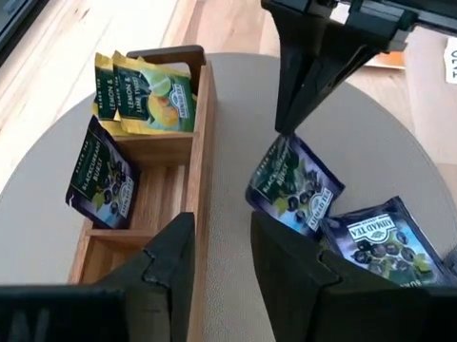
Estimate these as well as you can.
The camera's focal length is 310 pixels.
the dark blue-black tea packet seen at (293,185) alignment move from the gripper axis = Right: 0.057m, down: 0.025m.
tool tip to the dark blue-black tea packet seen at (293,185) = 0.119m.
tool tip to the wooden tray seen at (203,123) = 0.142m.
